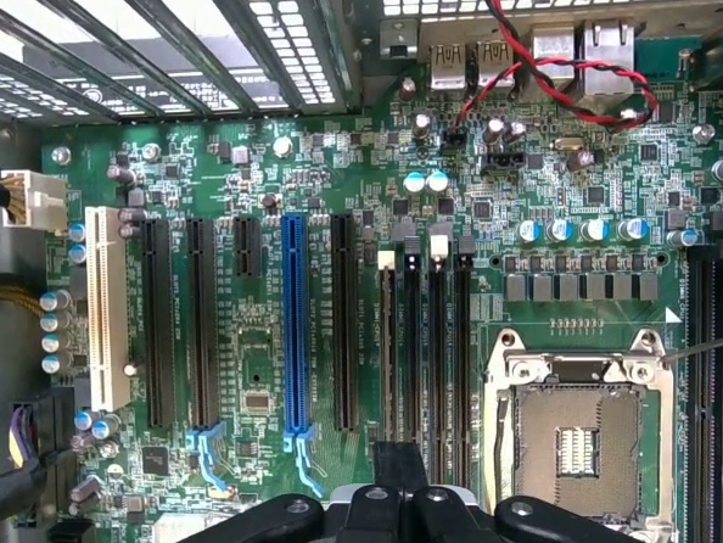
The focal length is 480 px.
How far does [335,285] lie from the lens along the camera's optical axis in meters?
0.196

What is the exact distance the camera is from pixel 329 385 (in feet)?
0.677

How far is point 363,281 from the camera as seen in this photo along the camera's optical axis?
0.204m

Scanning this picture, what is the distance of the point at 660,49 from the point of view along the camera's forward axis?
0.183 meters

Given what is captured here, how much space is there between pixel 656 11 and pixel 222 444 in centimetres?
23.6

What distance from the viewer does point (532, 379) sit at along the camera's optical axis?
0.640 ft

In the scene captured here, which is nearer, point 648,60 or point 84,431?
point 648,60

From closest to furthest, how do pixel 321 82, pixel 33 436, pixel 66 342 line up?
1. pixel 321 82
2. pixel 33 436
3. pixel 66 342

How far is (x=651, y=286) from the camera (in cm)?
18.9

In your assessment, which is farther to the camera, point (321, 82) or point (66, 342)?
point (66, 342)

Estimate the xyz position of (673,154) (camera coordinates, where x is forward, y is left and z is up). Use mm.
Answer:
(194, -127, 48)

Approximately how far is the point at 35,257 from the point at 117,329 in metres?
0.052

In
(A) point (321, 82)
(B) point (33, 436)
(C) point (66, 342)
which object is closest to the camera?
(A) point (321, 82)

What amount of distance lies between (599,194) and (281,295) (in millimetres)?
138

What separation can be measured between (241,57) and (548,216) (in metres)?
0.132

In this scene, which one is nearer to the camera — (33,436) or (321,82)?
(321,82)

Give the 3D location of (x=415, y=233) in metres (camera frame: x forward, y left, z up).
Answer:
(0.195, -0.022, 0.015)

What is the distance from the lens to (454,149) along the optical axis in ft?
0.636

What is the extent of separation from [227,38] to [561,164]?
0.137 meters

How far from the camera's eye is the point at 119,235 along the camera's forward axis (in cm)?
20.1

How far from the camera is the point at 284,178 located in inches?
8.10

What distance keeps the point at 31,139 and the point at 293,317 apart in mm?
143

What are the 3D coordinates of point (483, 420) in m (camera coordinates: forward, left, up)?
(0.201, -0.051, -0.063)
